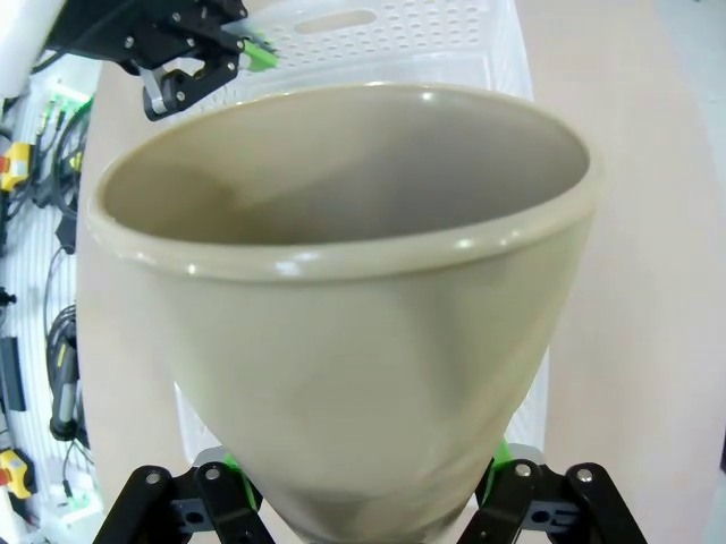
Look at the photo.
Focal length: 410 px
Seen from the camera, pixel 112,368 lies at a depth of 342 mm.
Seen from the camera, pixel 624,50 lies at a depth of 237 mm.
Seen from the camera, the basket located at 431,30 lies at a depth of 224 mm.
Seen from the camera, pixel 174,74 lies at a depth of 175 mm.
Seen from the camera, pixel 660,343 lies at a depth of 231 mm.
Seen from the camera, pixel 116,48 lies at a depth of 143 mm.
